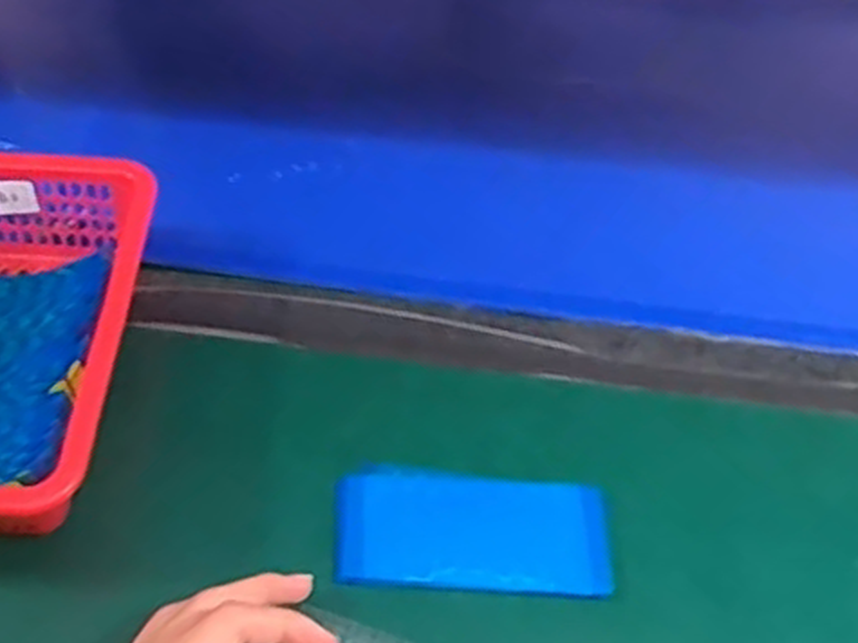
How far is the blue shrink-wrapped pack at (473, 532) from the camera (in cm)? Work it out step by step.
Opposite edges: (335, 523), (608, 539)
Actual span ≈ 12.7 cm
Span in the image = √((608 - 335)² + (539 - 523)²) = 273 px
Focal length ≈ 1030 px
Distance = focal length · actual span / span in the image = 1030 · 12.7 / 273 = 47.9 cm
